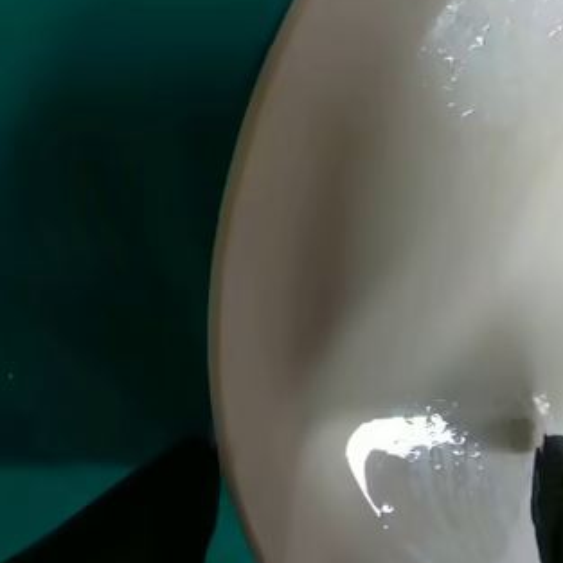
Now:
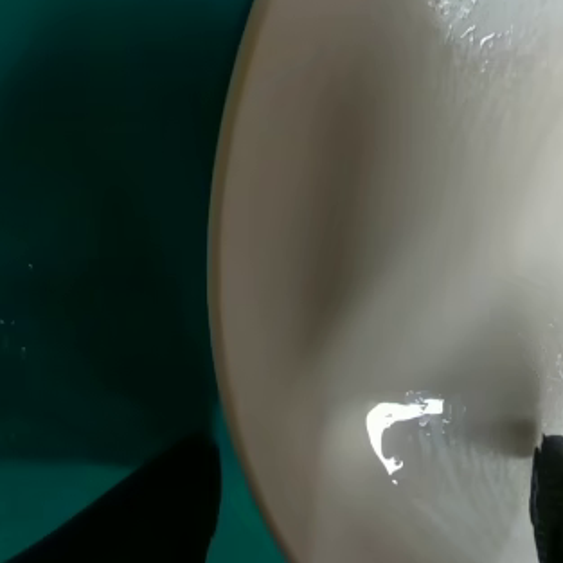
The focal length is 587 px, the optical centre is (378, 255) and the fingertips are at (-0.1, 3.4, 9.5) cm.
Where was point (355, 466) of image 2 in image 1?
[343, 497]
